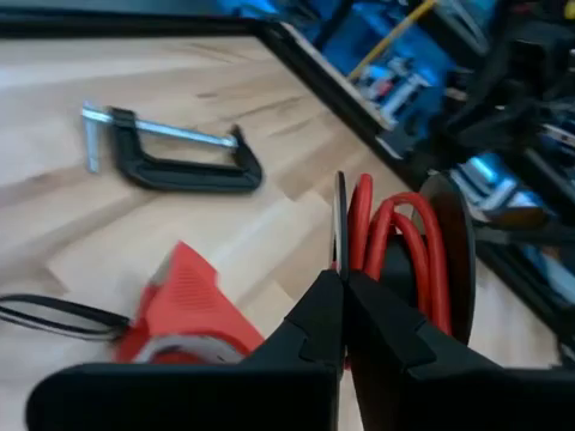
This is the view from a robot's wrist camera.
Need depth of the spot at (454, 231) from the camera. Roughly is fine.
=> approximately 115mm
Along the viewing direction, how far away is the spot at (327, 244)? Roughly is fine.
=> approximately 431mm
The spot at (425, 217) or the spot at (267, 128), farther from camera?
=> the spot at (267, 128)
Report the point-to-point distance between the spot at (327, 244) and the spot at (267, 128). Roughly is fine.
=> approximately 183mm
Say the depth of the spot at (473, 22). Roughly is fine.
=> approximately 950mm
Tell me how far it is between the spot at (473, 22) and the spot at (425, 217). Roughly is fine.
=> approximately 1045mm
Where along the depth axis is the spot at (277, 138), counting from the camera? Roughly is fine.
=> approximately 513mm
